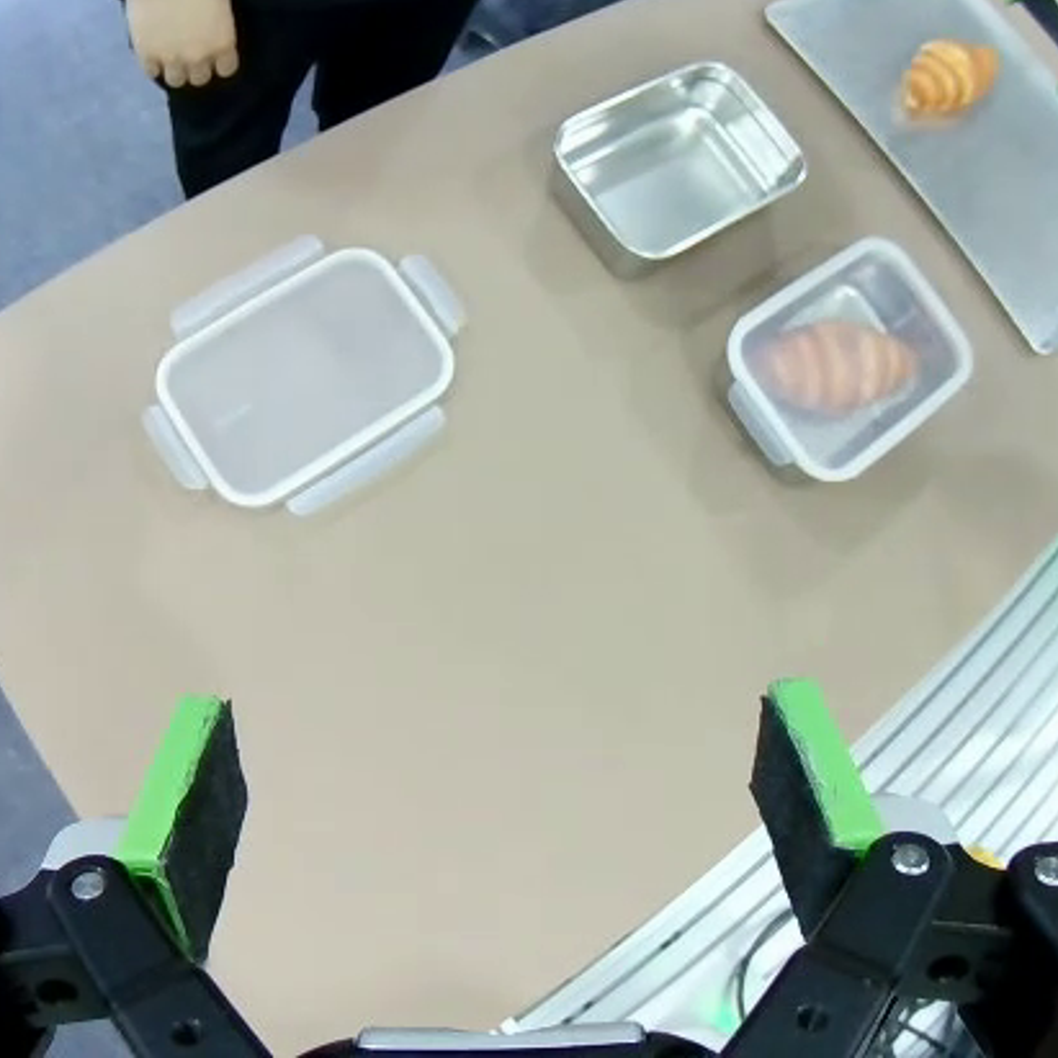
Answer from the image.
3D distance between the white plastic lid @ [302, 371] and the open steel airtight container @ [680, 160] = 35.0 cm.
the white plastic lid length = 18.6 cm.
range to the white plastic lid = 62.2 cm.
